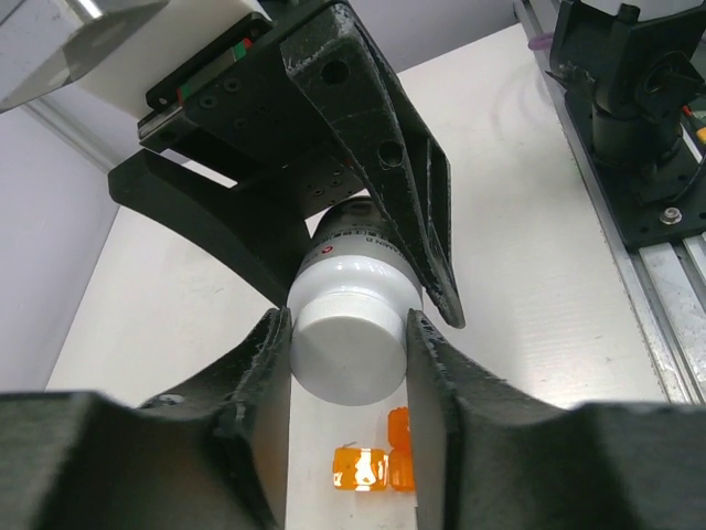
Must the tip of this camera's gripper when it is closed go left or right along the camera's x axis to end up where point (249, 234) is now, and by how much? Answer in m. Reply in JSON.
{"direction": "left", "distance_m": 0.041}

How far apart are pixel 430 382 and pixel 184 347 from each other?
471 mm

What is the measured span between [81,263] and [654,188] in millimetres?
781

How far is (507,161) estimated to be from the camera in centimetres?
43.8

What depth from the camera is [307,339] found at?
0.134 meters

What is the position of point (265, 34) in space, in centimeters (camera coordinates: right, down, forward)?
(-2.6, -6.8, 12.4)

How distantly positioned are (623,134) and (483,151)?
0.478 ft

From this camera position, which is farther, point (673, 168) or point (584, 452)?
point (673, 168)

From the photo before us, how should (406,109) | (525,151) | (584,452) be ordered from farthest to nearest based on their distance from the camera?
1. (525,151)
2. (406,109)
3. (584,452)

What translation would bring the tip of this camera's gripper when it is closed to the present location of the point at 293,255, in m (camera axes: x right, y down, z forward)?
(-0.027, -0.024, 0.046)

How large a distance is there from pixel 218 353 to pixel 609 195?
16.27 inches

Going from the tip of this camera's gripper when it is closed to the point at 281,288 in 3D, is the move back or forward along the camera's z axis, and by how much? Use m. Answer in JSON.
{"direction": "forward", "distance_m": 0.028}

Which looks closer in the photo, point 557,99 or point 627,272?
point 627,272

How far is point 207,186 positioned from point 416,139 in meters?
0.084

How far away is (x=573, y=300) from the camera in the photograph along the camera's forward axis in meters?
0.339

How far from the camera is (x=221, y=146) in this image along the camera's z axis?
0.545ft

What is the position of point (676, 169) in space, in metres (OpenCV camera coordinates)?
(0.263, -0.081, 0.347)

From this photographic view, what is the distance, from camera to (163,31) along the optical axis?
0.403ft

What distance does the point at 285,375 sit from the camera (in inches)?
4.52

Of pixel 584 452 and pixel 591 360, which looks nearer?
pixel 584 452

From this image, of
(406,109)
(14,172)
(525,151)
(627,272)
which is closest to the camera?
(406,109)

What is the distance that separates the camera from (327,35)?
0.114m

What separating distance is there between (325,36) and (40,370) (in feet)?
2.269

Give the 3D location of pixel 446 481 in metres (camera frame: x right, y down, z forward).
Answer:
(0.016, 0.037, 0.076)

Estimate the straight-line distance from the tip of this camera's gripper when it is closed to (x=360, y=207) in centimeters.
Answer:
5.7

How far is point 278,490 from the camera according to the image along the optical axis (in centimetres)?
10.3

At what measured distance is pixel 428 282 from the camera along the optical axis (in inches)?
6.52
